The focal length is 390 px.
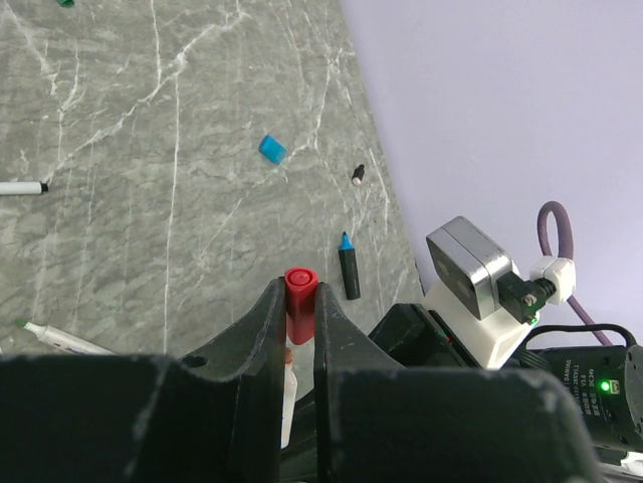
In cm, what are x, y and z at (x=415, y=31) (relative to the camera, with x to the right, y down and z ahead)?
(16.5, -36.8, 67.8)

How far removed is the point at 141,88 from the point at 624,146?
24.37 inches

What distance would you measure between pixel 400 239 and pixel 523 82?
0.31 metres

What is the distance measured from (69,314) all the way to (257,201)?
0.24 m

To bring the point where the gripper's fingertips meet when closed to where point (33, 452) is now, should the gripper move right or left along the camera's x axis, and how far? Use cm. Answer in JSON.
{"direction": "left", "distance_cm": 1.6}

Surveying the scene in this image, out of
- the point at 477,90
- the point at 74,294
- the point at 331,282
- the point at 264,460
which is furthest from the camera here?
the point at 477,90

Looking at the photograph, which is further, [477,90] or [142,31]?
[477,90]

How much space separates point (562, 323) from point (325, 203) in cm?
44.0

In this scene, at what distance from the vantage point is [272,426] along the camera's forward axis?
3.95 inches

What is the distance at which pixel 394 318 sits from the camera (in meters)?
0.23

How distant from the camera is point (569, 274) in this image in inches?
7.31

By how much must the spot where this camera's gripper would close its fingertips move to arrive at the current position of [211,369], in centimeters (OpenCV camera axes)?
(-1.4, 0.5, -7.9)

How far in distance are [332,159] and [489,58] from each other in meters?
0.30

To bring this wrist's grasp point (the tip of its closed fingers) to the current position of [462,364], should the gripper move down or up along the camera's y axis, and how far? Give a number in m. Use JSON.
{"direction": "down", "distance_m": 0.044}

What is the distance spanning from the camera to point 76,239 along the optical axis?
0.33 metres

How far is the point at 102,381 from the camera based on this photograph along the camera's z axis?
34mm

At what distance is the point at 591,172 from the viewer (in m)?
0.57

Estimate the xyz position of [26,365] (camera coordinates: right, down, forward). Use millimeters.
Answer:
(-26, 11, 35)

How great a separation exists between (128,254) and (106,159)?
0.296 ft

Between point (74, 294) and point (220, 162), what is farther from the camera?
point (220, 162)

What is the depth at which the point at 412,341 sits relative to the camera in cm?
22.2

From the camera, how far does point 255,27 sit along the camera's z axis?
0.54 m

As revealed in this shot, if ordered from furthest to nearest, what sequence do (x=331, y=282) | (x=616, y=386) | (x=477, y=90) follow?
1. (x=477, y=90)
2. (x=331, y=282)
3. (x=616, y=386)

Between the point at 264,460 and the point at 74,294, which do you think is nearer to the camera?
the point at 264,460

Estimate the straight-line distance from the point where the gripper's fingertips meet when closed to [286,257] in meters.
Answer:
0.36

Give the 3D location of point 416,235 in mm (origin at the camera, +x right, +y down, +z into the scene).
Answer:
(184, -15, 753)

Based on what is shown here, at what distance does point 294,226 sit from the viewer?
524 millimetres
